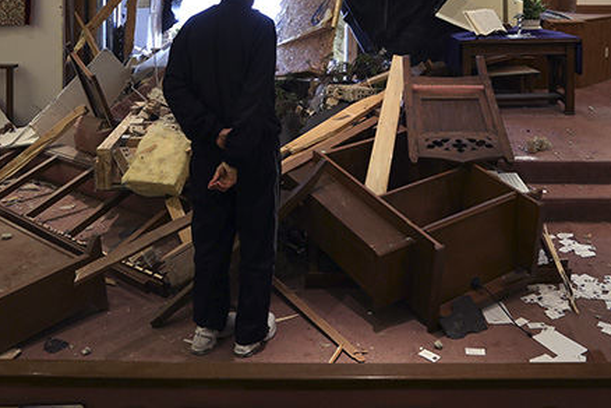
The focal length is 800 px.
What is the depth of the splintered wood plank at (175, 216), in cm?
436.7
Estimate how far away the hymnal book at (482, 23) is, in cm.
652.7
